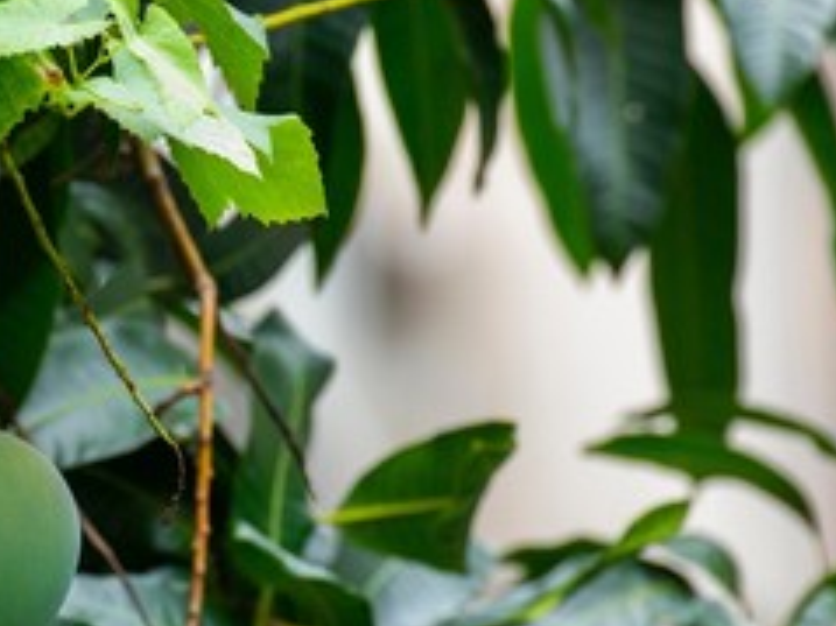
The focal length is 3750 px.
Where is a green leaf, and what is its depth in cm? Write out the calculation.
Location: (701, 274)
Edges: (697, 428), (701, 82)
Size in the image = √((701 - 697)² + (428 - 82)²) = 346 px
Actual size ≈ 18.2 cm
Depth = focal length × actual size / size in the image = 3750 × 18.2 / 346 = 197.3 cm
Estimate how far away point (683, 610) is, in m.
1.844
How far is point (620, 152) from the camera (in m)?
1.832
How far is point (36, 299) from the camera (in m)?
1.557
